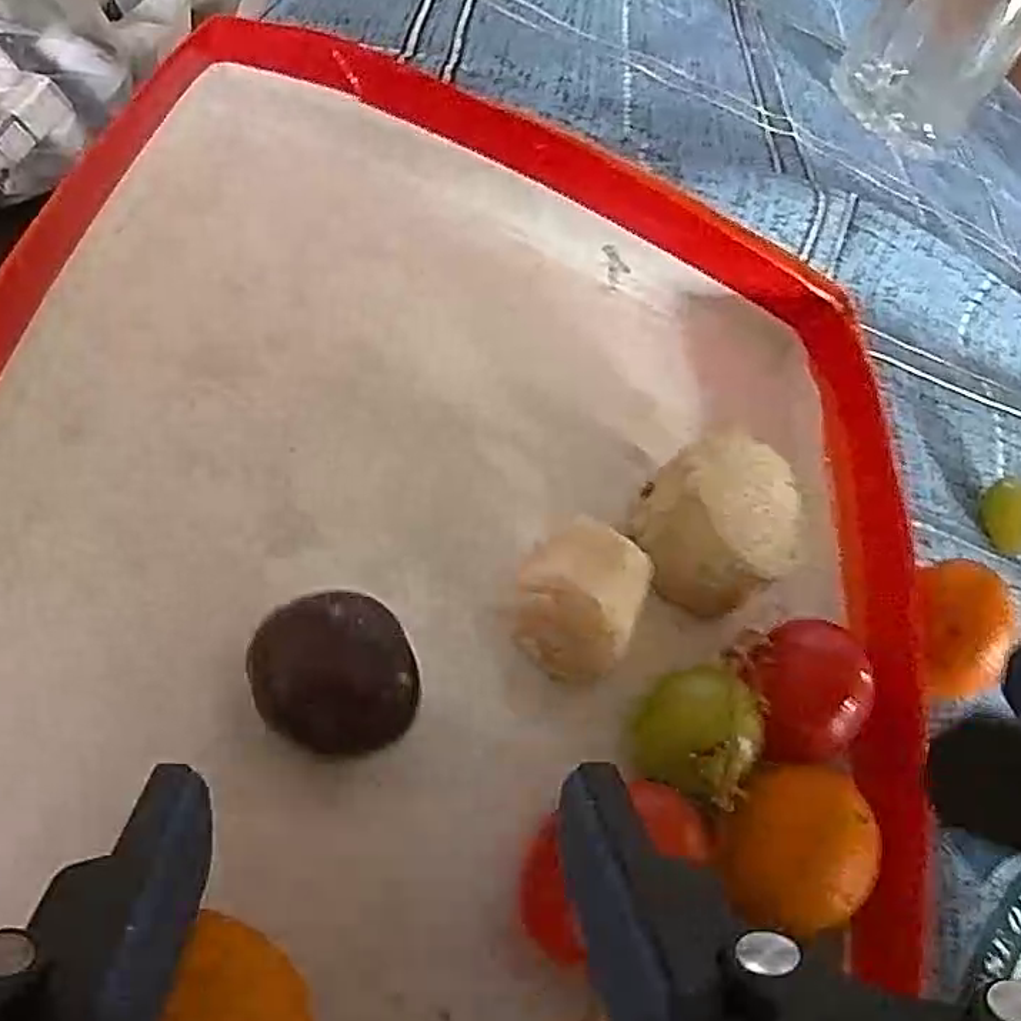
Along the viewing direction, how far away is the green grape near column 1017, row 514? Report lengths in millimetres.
228mm.
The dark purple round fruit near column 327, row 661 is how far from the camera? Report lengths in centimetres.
14cm.
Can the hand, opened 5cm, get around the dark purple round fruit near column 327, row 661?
Yes.
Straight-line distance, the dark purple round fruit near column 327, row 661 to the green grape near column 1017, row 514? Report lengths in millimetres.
231mm.
